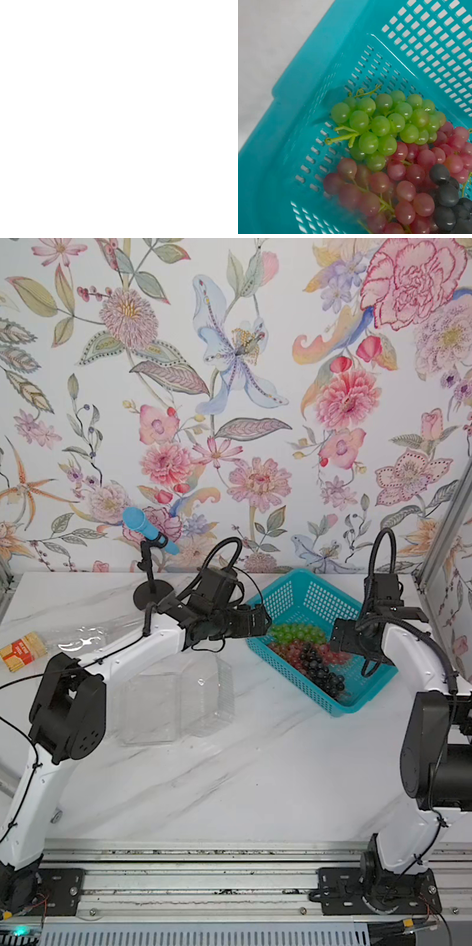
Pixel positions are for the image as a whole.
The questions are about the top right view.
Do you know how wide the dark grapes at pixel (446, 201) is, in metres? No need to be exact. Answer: Approx. 0.02 metres
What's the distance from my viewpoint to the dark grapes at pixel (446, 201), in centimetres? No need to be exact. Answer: Approx. 19 centimetres
